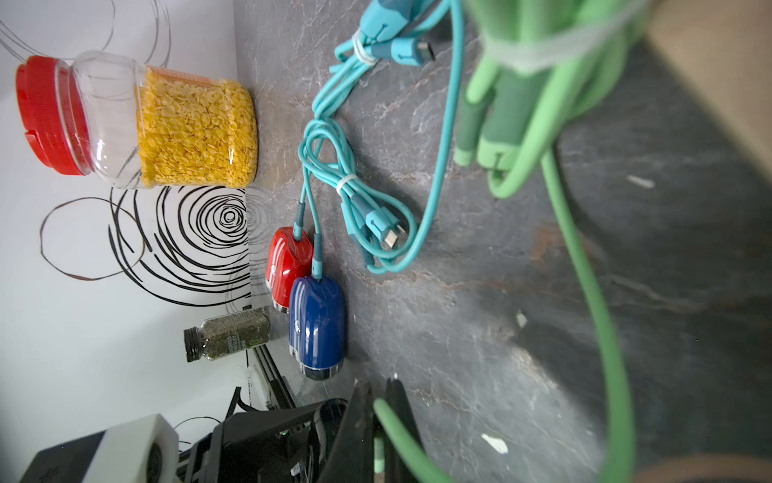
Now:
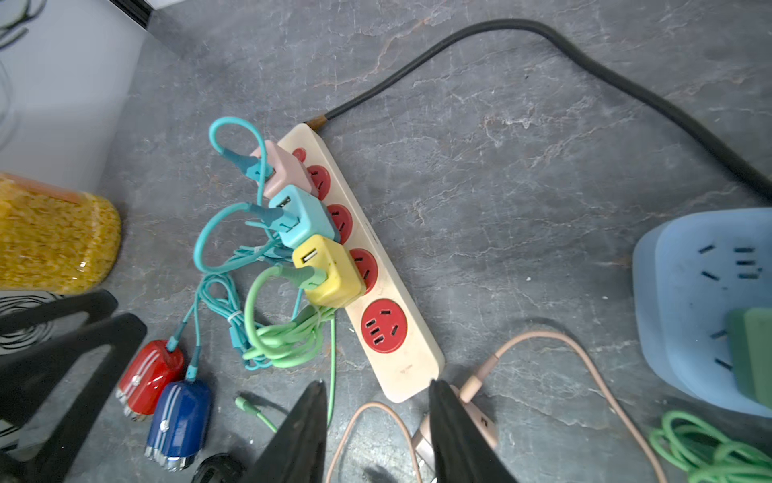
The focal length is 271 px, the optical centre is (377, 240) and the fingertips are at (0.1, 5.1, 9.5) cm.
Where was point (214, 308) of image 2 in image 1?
[321, 177]
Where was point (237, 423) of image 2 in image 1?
[376, 343]
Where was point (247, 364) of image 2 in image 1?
[370, 263]
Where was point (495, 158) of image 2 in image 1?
out of view
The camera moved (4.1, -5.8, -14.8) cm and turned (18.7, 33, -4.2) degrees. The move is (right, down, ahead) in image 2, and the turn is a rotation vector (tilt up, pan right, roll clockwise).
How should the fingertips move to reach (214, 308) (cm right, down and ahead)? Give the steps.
In image 1: (321, 177)
Lens distortion: small
With the camera's turn undone = (321, 177) rotated by (-18.7, -33, 4.2) degrees = (117, 251)
Parallax in x = 117 - 214 = -97 px
Pixels from centre = 117 - 377 = -260 px
Depth = (focal length × move right - pixels from centre × move ahead) / parallax = (271 × 4.1 - (-260) × (-14.8)) / (-97) = (1111.1 - 3848) / (-97) = -2736.9 / (-97) = 28.2 cm
Right of the camera ≈ -17.0 cm
Down from the camera ≈ 6.6 cm
Offset = (right, down, depth) - fingertips = (-17.0, 6.6, 28.2) - (0.1, 5.1, 9.5) = (-17.1, 1.5, 18.7) cm
Between the fingers? no
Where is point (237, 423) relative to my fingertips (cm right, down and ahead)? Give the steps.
In image 1: (376, 343)
Lens distortion: small
With the camera's turn undone = (376, 343) rotated by (-18.7, -33, 4.2) degrees = (157, 502)
Parallax in x = 157 - 237 = -80 px
Pixels from centre = 157 - 377 = -220 px
Depth = (focal length × move right - pixels from centre × move ahead) / parallax = (271 × 4.1 - (-220) × (-14.8)) / (-80) = (1111.1 - 3256) / (-80) = -2144.9 / (-80) = 26.8 cm
Right of the camera ≈ -13.8 cm
Down from the camera ≈ 16.8 cm
Offset = (right, down, depth) - fingertips = (-13.8, 16.8, 26.8) - (0.1, 5.1, 9.5) = (-13.9, 11.7, 17.3) cm
Between the fingers? no
